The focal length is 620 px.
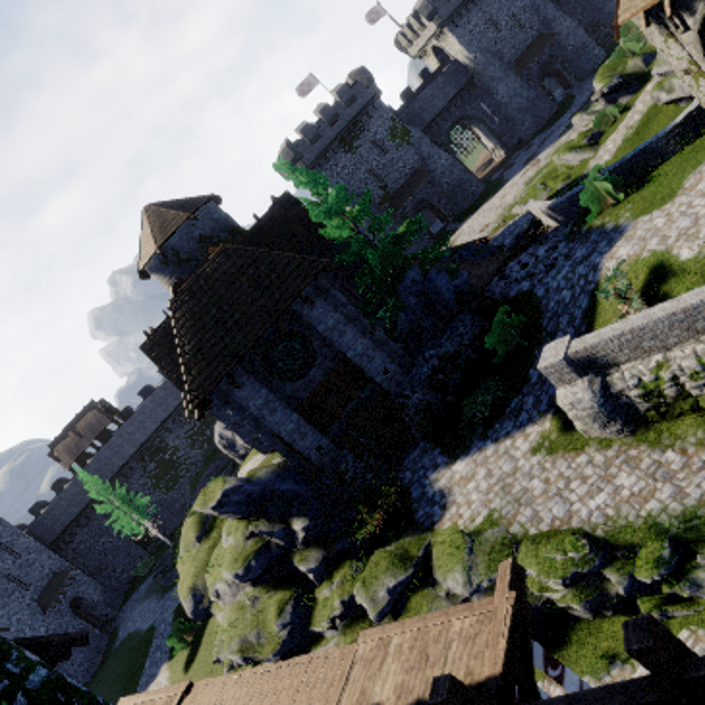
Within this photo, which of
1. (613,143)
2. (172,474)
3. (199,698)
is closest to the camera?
(199,698)

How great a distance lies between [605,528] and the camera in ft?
51.5

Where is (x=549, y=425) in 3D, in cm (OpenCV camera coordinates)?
(621, 221, 1907)

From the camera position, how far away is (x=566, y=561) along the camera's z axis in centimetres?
1570

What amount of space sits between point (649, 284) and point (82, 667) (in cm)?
5063

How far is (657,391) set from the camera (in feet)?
51.2

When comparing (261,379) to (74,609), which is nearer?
(261,379)

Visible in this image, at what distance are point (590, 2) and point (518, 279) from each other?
55.0 metres

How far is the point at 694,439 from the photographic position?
1537cm

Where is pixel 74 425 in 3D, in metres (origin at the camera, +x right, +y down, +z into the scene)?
(-26.61, 6.69, 63.59)

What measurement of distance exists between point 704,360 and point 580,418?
3.98 metres

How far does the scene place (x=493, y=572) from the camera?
17333 millimetres

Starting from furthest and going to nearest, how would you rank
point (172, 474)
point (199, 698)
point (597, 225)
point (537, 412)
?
point (172, 474)
point (597, 225)
point (537, 412)
point (199, 698)

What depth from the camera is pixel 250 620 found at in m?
24.2

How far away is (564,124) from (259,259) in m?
40.6

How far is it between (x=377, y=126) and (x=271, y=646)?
48798 millimetres

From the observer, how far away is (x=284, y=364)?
23.8 m

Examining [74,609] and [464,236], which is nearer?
[464,236]

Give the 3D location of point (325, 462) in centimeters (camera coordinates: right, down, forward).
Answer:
(-91, 403, 2401)

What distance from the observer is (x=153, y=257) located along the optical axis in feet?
112

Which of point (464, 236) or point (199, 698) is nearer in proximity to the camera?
point (199, 698)

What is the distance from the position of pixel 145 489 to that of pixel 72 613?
12.7m

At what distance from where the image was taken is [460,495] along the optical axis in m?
20.4
